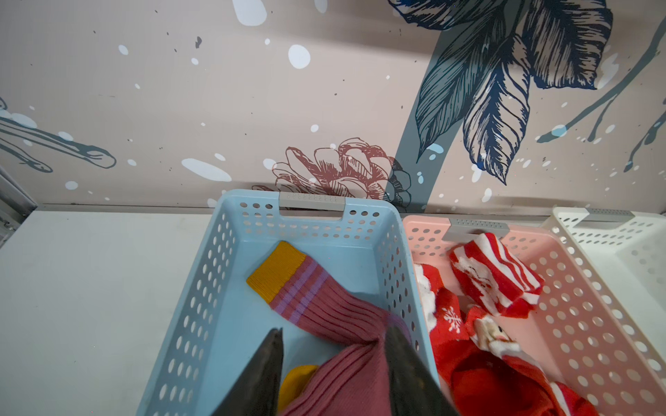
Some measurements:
Along the camera's viewing axis, the pink basket located at (572, 335) is 26.8 cm out.
The gap from the gripper tips to the blue basket located at (223, 321) is around 21.7 cm.
To line the gripper up with the pink basket located at (572, 335), it should move 27.7 cm right and 16.0 cm down.
